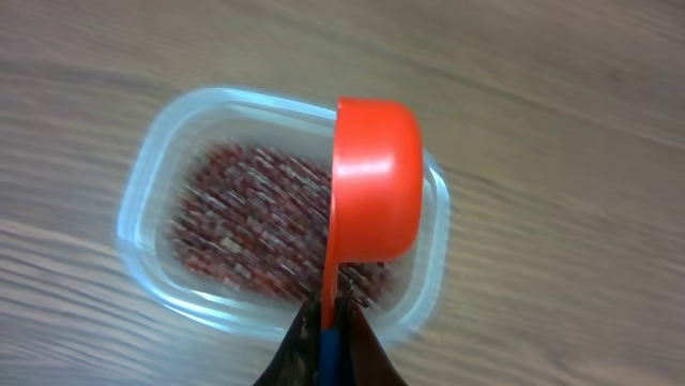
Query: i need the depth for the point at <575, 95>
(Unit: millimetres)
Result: 313 millimetres
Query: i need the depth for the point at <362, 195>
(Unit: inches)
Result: 4.2 inches
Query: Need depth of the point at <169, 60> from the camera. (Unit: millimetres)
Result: 257 millimetres
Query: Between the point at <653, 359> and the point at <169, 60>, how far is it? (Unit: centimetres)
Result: 43.2 centimetres
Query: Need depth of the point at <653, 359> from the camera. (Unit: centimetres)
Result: 26.6 centimetres
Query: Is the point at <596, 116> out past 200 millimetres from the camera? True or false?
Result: true
